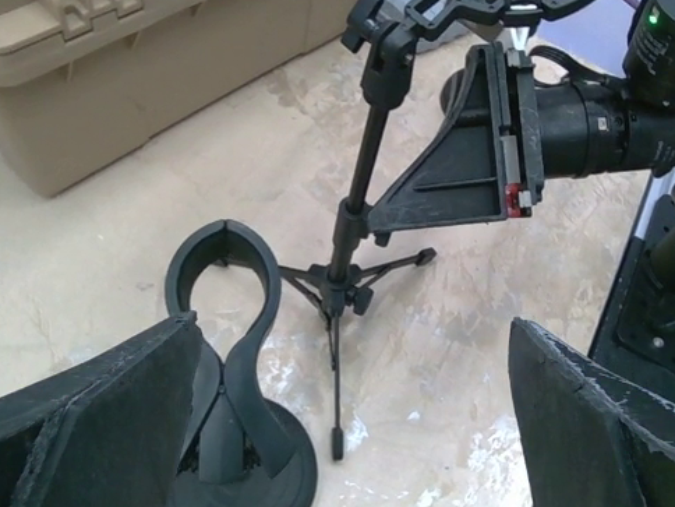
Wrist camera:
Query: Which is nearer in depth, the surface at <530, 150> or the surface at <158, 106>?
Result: The surface at <530, 150>.
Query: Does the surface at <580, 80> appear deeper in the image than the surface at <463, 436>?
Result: No.
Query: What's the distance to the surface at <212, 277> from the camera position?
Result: 508 millimeters.
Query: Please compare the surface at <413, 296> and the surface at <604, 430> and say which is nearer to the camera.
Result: The surface at <604, 430>.
